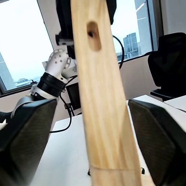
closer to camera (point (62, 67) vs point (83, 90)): point (83, 90)
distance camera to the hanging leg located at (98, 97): 8.9 cm
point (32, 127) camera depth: 6.4 cm
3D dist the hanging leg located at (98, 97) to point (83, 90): 1.3 cm
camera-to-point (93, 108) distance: 8.6 cm
